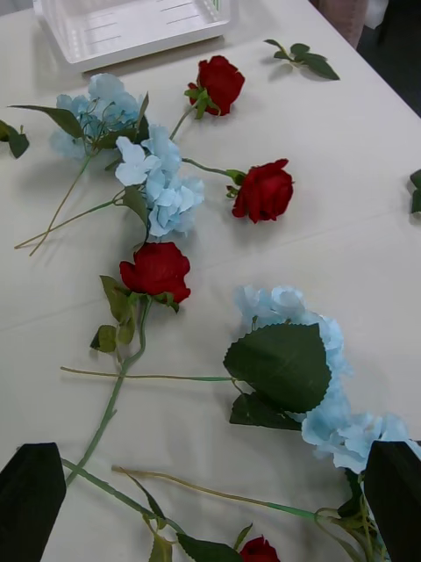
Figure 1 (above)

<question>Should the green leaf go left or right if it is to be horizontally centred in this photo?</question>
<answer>left</answer>
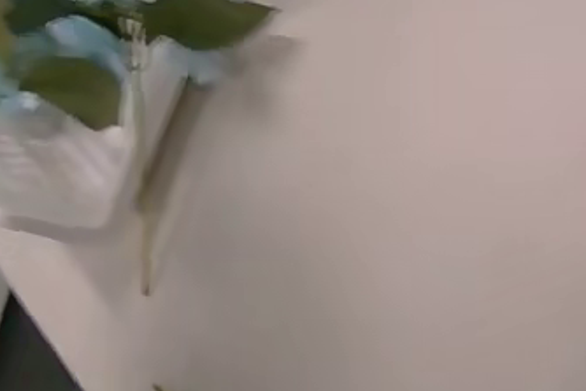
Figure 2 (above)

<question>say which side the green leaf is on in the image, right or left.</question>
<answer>left</answer>
